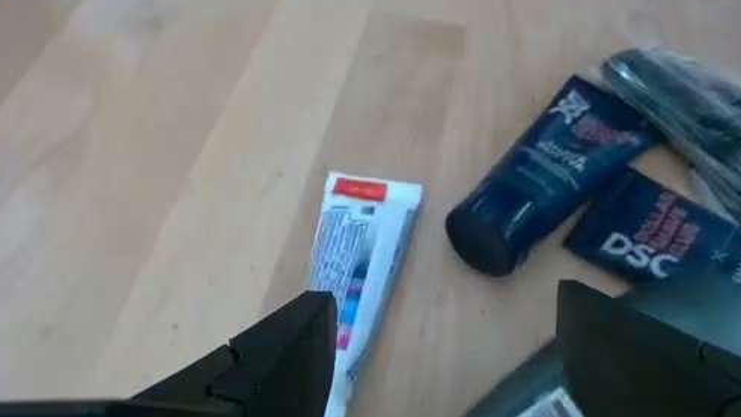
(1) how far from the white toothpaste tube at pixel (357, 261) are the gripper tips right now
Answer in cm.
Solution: 5.6 cm.
